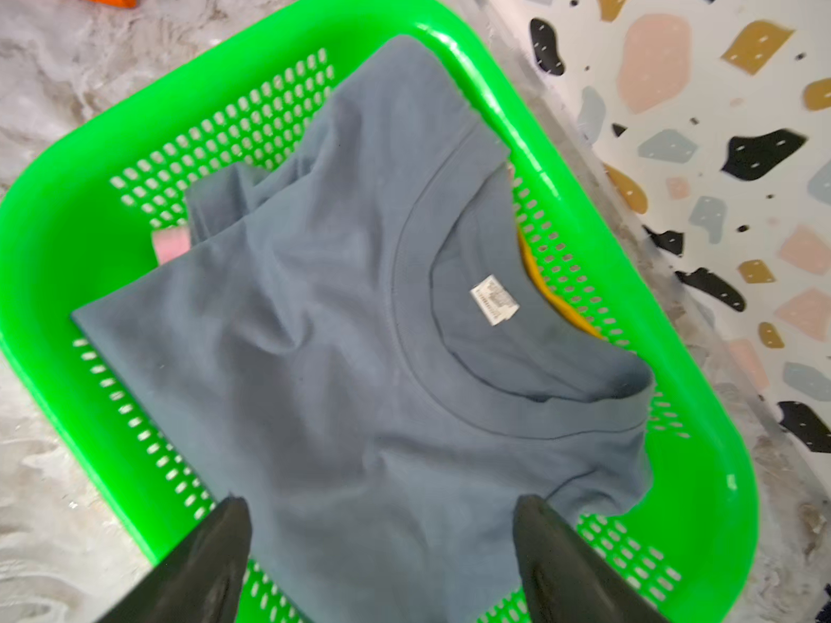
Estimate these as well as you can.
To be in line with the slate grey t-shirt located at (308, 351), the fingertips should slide 0.044 meters to the left.
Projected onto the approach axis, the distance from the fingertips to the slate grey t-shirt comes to 0.105 meters.
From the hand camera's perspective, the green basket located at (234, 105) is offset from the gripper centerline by 0.095 meters up.
